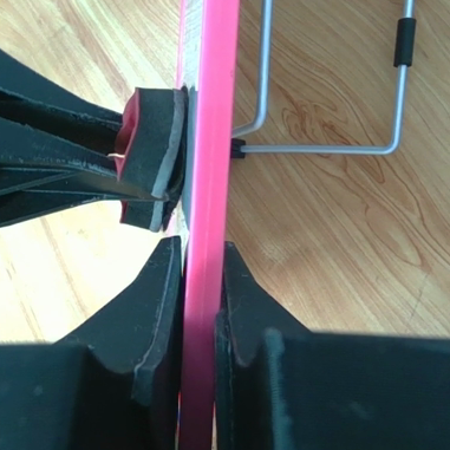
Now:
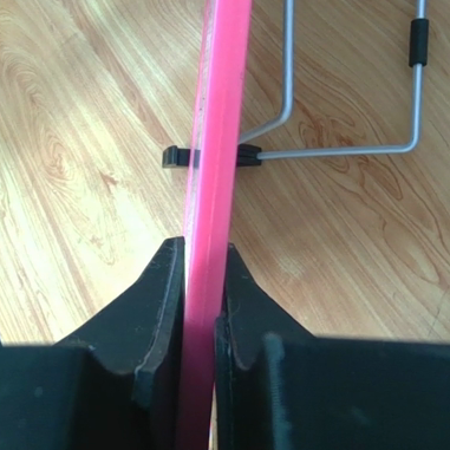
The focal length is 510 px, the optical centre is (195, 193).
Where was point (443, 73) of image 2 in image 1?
[423, 56]
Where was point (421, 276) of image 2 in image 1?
[403, 259]
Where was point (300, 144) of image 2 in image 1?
[283, 130]
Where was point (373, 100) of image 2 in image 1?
[355, 85]
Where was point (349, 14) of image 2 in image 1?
[330, 0]
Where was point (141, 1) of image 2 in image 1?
out of view
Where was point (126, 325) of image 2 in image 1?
on the gripper
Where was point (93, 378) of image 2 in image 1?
on the gripper
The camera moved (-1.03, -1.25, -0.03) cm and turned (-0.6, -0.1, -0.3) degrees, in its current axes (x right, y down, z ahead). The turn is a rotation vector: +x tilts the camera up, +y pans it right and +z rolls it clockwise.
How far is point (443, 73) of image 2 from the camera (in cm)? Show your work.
Same point in image 1: (423, 56)
Lens distortion: small
With the camera's turn undone = (423, 56) rotated by (0.6, 0.1, 0.3) degrees = (425, 51)
Parallax in y = 51 − 73 = -22 px
Pixels from centre = 51 − 193 = -142 px
Depth = (focal length × move down − pixels from centre × move ahead) / parallax = (510 × (-1.25) − (-142) × (-0.03)) / (-22) = (-637.5 − 4.26) / (-22) = -641.76 / (-22) = 29.2 cm
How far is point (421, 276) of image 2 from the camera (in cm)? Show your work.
Same point in image 1: (403, 259)
Lens distortion: small
With the camera's turn undone = (403, 259) rotated by (0.6, 0.1, 0.3) degrees = (403, 255)
Parallax in y = 255 − 276 = -21 px
Pixels from centre = 255 − 193 = 62 px
Depth = (focal length × move down − pixels from centre × move ahead) / parallax = (510 × (-1.25) − 62 × (-0.03)) / (-21) = (-637.5 − (-1.86)) / (-21) = -635.64 / (-21) = 30.3 cm
